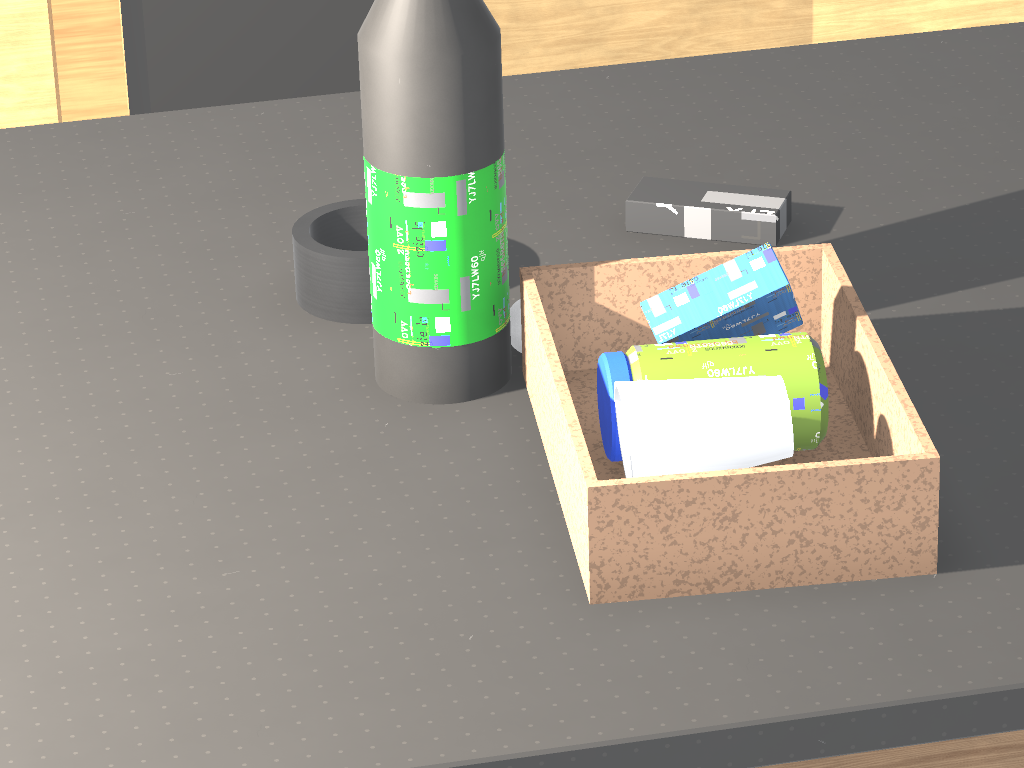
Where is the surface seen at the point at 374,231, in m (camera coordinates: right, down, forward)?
(-0.086, -0.095, 2.184)

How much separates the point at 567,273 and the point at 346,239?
9.04 inches

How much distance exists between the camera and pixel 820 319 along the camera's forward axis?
2.25 m

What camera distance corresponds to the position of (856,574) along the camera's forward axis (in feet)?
6.54

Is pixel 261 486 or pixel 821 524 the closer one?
pixel 821 524

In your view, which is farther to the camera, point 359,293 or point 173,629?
point 359,293

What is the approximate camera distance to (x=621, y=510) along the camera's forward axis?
1.96 meters

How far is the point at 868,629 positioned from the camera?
1947 mm

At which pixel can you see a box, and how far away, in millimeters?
[727, 302], 2113 millimeters

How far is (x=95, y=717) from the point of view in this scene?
6.192 feet

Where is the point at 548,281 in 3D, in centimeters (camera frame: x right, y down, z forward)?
(2.3, -6.5, 221.4)

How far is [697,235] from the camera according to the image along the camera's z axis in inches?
95.59

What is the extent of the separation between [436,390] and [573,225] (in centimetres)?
28.9

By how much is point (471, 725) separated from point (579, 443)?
8.02 inches

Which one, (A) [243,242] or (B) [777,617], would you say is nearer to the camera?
(B) [777,617]

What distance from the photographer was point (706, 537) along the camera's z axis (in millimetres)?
1971

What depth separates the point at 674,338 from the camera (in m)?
2.11

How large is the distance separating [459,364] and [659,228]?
286 millimetres
